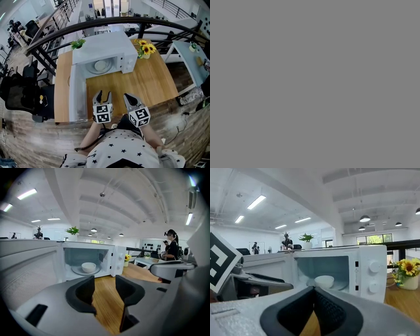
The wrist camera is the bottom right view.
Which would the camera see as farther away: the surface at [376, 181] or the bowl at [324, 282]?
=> The surface at [376, 181]
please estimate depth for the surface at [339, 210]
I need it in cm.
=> 465.2 cm
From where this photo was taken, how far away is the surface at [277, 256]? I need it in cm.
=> 36.8 cm
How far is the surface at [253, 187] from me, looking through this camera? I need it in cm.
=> 223.4 cm
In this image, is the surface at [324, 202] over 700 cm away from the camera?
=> No
